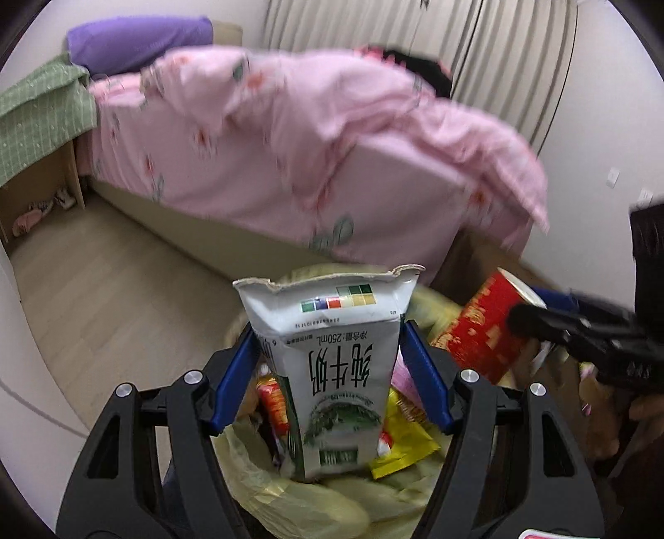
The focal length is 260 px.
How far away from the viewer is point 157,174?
2.091 ft

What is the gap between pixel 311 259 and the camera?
1.966 ft

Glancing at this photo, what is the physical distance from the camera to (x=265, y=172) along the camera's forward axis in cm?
50.6

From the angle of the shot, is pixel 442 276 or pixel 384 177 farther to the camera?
pixel 384 177

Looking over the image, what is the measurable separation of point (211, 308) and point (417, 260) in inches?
23.77

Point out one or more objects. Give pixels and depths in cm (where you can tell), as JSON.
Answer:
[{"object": "pink quilt", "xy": [311, 145], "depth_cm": 37.8}, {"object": "red paper cup", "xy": [486, 332], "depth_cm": 13.3}, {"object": "yellow trash bag", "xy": [291, 494]}, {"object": "purple pillow", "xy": [137, 42]}]

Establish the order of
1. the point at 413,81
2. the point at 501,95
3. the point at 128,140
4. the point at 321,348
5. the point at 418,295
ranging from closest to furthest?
the point at 321,348, the point at 418,295, the point at 413,81, the point at 128,140, the point at 501,95

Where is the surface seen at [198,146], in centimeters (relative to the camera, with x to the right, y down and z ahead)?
(-32.5, -29.5, 52.6)

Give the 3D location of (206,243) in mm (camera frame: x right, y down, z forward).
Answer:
(-379, -67, 726)

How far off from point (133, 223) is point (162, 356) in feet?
2.21

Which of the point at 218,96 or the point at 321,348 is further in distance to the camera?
the point at 218,96

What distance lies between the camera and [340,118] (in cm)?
38.3

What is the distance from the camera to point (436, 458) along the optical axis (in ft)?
0.46

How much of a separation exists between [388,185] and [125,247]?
0.99m

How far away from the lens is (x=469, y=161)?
377 mm

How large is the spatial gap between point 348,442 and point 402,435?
0.182ft

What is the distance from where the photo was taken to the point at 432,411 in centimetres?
6.9

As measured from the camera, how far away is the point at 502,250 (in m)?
0.35
